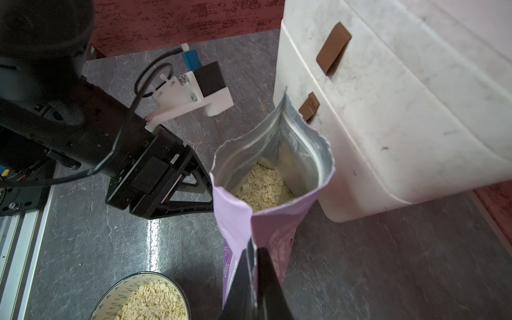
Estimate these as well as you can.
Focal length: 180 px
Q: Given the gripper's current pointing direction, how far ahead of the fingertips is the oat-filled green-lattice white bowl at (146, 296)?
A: Around 6.5 cm forward.
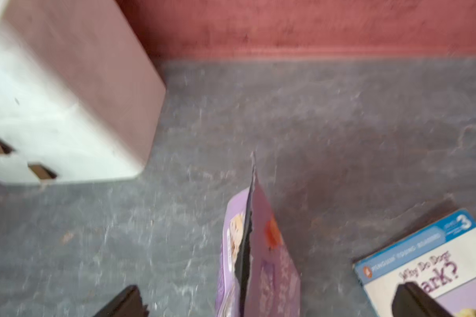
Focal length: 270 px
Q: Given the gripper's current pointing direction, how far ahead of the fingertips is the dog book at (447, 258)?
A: Around 15.9 cm forward.
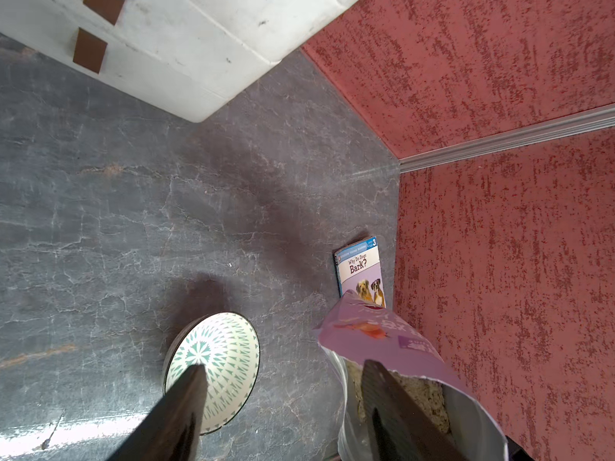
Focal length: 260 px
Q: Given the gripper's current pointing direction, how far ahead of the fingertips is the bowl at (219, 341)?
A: Around 17.5 cm forward.
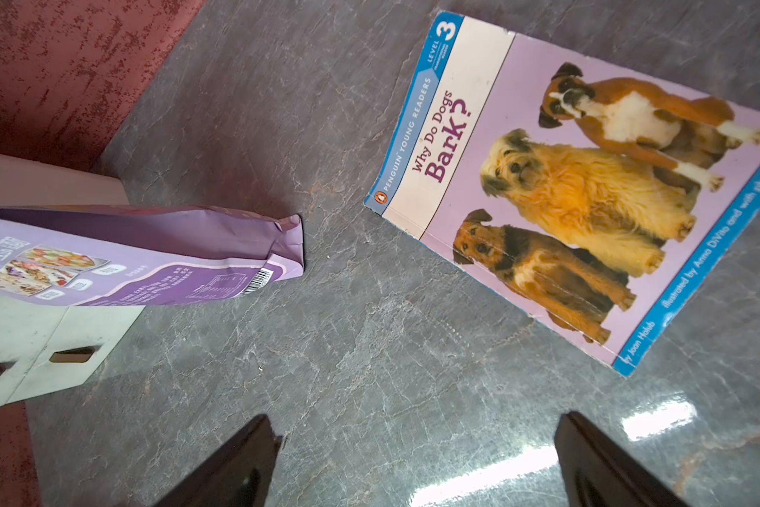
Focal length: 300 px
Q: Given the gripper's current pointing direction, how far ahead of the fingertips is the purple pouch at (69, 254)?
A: Around 8.8 cm forward.
